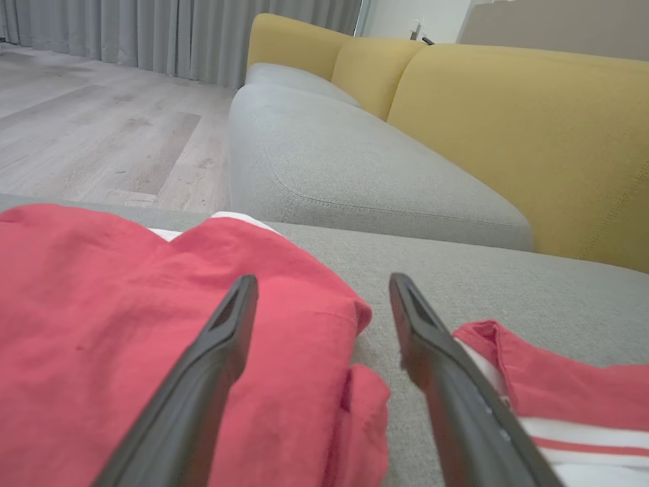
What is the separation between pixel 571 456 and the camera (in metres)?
0.131

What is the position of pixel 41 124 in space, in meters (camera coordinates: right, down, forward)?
(-1.159, -0.489, 1.320)

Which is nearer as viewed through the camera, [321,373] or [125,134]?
[321,373]

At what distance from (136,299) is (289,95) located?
42.94 inches

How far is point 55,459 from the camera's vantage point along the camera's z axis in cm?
8.0

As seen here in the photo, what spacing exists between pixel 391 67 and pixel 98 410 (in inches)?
66.41

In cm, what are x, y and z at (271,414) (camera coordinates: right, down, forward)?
(-1.7, 5.6, 10.4)

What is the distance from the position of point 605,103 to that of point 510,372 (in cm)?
72.4

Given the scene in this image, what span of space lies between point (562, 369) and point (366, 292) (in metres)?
0.115

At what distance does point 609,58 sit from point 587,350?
0.754 m

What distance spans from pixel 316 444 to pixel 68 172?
1.282 meters

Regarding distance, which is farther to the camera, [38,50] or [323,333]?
[38,50]

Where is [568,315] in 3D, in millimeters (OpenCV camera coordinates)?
(199, 59, 263)

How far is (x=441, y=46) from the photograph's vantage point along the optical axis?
1.260 m

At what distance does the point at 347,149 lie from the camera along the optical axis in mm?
646

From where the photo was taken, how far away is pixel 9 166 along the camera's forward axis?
0.987 m

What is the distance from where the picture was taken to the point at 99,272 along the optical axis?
14.7 cm

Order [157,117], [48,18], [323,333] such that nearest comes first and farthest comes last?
1. [323,333]
2. [157,117]
3. [48,18]

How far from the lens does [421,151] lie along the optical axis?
0.832m

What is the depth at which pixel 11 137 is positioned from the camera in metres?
1.161

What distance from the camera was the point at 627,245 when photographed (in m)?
0.608

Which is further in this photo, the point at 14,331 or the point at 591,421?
the point at 591,421

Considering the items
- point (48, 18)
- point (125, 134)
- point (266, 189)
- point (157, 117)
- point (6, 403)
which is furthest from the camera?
point (48, 18)
